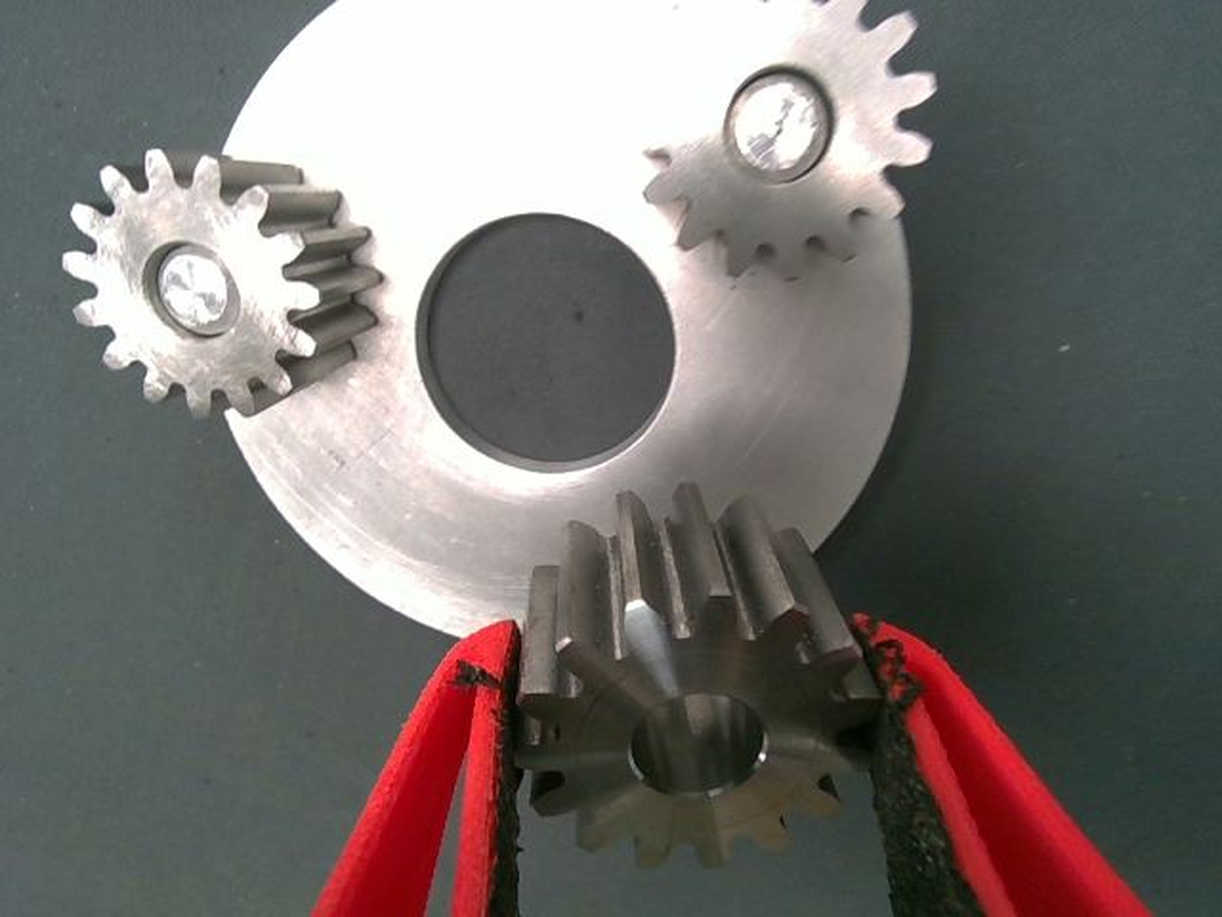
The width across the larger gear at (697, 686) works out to 39 mm.
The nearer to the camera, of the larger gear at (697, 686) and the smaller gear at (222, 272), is the larger gear.
